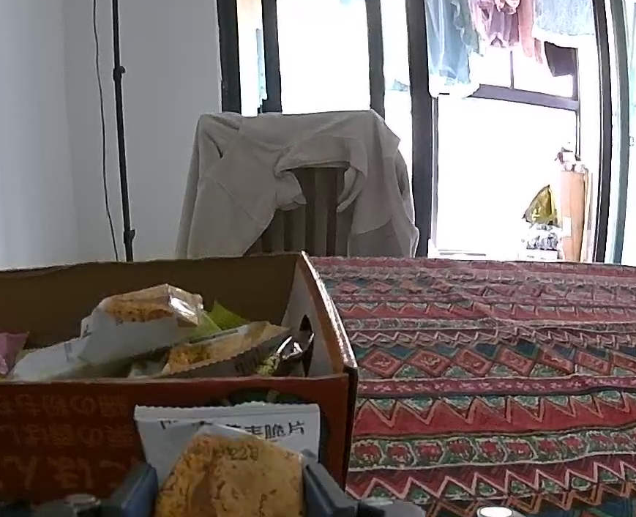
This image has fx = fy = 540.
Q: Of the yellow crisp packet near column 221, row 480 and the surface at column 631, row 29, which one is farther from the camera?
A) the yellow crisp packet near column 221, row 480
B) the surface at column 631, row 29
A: B) the surface at column 631, row 29
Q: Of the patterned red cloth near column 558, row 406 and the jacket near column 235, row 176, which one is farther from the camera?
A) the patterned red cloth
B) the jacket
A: B) the jacket
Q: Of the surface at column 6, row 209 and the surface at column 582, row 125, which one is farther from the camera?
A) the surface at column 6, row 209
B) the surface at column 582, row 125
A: B) the surface at column 582, row 125
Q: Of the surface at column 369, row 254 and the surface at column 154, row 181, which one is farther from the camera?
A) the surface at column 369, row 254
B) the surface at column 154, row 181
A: B) the surface at column 154, row 181
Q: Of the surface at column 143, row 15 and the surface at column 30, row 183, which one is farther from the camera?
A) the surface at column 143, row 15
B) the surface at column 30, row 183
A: A) the surface at column 143, row 15
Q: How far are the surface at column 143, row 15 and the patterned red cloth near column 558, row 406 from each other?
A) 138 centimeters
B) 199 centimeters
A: B) 199 centimeters
